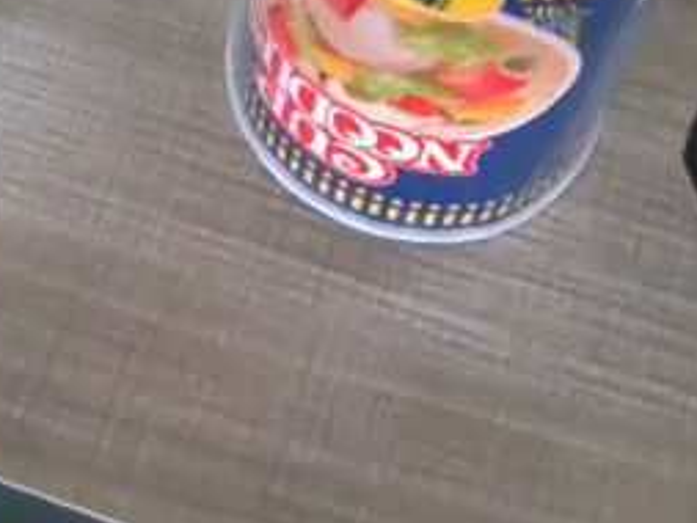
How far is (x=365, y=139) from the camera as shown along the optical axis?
0.188 m

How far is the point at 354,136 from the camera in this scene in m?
0.189

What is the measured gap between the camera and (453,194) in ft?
0.664

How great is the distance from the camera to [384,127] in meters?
0.182

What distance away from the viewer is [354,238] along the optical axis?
225 mm
